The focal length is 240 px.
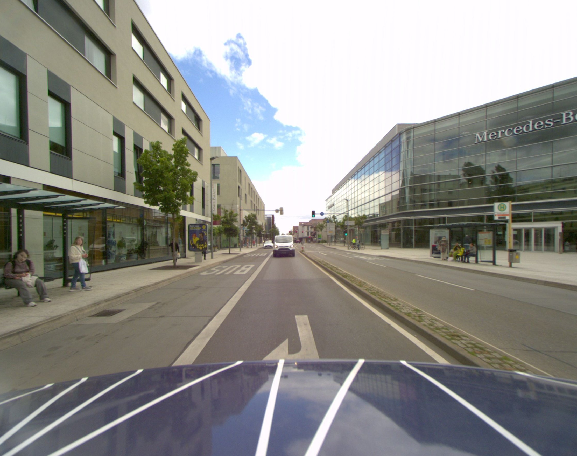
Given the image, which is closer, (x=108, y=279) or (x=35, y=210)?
(x=35, y=210)

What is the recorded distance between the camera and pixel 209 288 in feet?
26.6

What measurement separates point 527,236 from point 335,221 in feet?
124

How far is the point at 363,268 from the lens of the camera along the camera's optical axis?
1139 cm

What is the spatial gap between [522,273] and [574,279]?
1.34 meters

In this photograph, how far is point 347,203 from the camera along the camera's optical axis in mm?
37630

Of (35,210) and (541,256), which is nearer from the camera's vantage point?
(35,210)

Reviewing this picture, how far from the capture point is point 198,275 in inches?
446

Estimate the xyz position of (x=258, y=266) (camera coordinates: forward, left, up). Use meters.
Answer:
(14.54, 1.89, -2.42)

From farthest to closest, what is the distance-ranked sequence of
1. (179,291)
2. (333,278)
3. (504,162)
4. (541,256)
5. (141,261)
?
1. (504,162)
2. (541,256)
3. (141,261)
4. (333,278)
5. (179,291)

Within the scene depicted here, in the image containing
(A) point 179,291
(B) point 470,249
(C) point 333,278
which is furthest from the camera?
(B) point 470,249

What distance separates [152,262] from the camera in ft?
48.1

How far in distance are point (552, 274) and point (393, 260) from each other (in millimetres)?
7284

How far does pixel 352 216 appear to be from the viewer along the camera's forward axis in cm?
4107

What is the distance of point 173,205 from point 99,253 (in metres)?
3.98

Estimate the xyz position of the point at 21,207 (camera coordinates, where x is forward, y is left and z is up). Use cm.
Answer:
(516, 600, 45)

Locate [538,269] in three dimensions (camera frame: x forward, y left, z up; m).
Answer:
(10.35, -10.72, -1.83)

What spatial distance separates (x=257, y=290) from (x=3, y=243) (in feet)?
25.8

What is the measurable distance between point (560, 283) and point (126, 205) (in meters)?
18.5

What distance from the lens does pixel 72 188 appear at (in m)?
9.22

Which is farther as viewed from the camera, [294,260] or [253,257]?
[253,257]

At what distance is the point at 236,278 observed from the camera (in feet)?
33.6

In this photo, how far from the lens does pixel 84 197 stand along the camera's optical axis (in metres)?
10.0
